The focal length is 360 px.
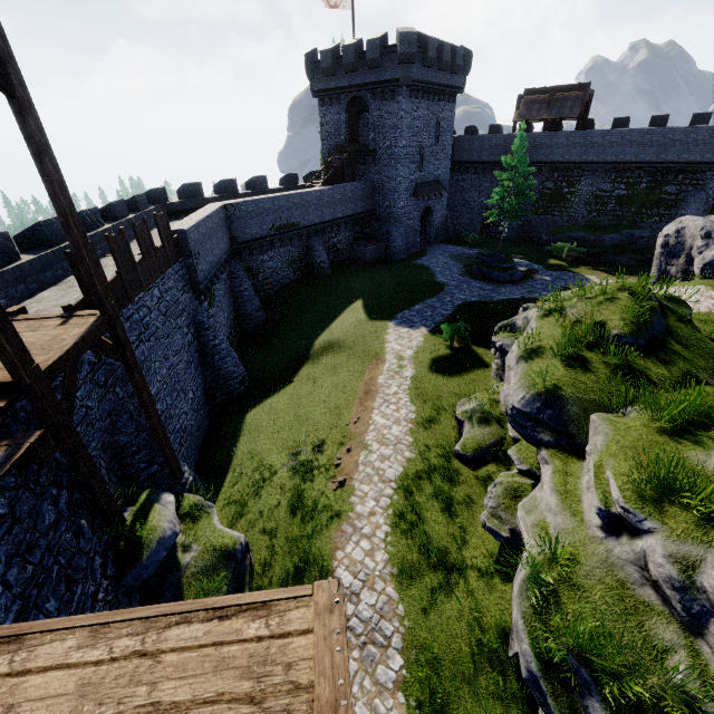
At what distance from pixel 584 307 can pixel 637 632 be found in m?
8.69

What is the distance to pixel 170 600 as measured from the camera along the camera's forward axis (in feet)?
28.7

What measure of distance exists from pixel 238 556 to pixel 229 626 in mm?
7553

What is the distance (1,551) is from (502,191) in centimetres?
3751

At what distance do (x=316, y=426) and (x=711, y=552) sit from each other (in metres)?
13.0

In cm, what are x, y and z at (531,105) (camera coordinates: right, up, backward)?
(1770, 2550, -3619)

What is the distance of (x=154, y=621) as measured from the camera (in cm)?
359

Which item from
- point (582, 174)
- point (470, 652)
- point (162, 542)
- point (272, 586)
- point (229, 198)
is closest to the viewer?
point (470, 652)

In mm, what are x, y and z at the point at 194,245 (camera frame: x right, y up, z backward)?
(-7893, 5398, -17359)

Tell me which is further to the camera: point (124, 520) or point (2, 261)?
point (2, 261)

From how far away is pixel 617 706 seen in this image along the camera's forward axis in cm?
482

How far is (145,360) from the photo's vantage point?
1274 centimetres

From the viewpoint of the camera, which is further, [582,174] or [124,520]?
[582,174]

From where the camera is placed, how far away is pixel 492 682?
731 centimetres

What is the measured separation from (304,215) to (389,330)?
13.7 metres

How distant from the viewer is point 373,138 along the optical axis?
32.4m

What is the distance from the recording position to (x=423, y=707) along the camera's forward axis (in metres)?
7.31

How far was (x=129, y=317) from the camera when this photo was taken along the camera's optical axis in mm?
11961

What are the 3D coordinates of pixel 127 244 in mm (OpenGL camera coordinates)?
(-7726, 3779, -12031)

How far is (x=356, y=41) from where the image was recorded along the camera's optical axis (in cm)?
2919

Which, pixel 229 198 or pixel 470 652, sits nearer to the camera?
pixel 470 652

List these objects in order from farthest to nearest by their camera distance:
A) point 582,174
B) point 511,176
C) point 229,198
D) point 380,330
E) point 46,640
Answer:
point 582,174 → point 511,176 → point 229,198 → point 380,330 → point 46,640

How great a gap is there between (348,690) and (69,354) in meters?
7.85
